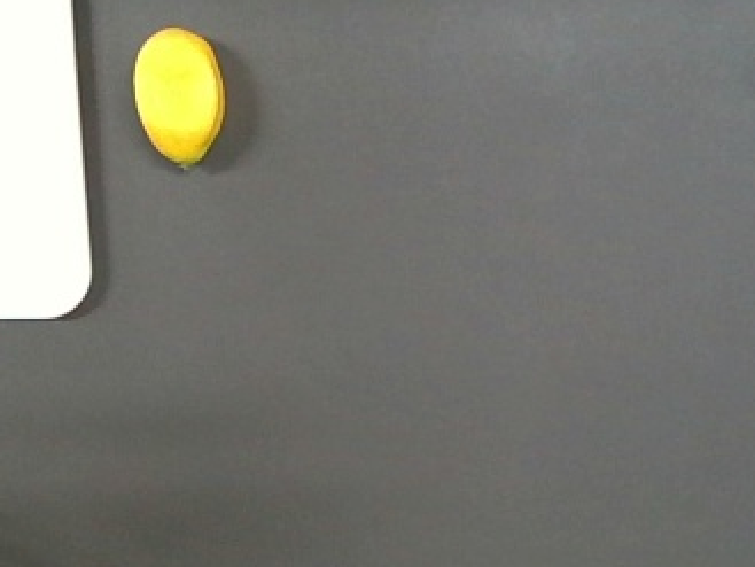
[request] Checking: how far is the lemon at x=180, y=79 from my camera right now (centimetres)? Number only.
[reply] 55.8
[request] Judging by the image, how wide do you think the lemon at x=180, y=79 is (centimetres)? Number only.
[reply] 5.5
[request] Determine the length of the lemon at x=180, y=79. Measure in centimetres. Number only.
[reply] 8.5
